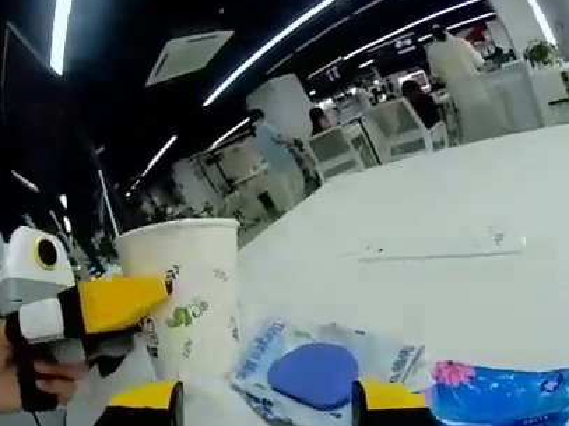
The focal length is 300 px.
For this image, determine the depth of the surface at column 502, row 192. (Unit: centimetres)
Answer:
41.8 centimetres
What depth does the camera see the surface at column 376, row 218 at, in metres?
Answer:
0.600 metres
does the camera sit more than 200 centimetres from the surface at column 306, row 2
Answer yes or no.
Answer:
Yes
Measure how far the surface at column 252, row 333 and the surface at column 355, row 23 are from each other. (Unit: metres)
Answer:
6.194 metres
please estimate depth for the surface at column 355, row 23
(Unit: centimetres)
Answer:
487.7 centimetres
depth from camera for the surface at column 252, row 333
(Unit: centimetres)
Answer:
41.3 centimetres
